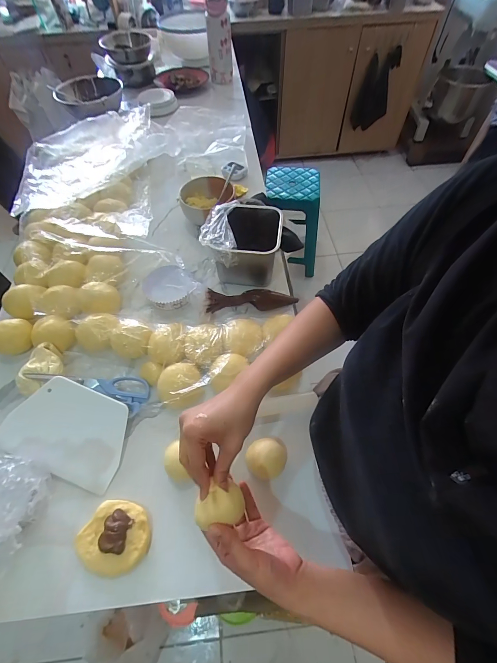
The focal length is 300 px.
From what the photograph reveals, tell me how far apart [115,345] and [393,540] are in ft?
1.60

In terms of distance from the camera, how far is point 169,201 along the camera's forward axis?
2.734 ft

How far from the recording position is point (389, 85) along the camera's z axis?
5.832 feet

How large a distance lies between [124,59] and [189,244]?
0.93 m

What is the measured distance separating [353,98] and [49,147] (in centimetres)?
185.0

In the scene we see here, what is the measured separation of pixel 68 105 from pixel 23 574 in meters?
1.18

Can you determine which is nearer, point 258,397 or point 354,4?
point 258,397

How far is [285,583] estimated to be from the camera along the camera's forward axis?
31.7cm

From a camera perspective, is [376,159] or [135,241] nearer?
[135,241]

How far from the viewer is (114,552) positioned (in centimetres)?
39.0

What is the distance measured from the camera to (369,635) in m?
0.29

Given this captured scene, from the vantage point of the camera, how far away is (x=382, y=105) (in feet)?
6.19

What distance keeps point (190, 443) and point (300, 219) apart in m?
1.66

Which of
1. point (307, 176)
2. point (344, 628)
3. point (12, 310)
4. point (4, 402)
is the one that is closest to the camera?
point (344, 628)

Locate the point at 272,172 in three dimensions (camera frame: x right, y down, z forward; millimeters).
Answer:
(118, -765, 1462)

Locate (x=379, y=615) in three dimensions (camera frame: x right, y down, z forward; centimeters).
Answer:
(12.7, 27.6, 29.4)

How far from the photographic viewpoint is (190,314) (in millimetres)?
599

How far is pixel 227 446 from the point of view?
32.1cm

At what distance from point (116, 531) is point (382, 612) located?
0.32 metres

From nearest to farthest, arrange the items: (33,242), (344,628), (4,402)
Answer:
(344,628) → (4,402) → (33,242)

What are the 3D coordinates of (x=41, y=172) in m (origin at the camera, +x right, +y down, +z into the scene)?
(-0.538, -0.415, 0.787)

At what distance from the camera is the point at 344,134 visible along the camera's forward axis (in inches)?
81.64

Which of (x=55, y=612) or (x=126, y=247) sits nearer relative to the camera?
(x=55, y=612)
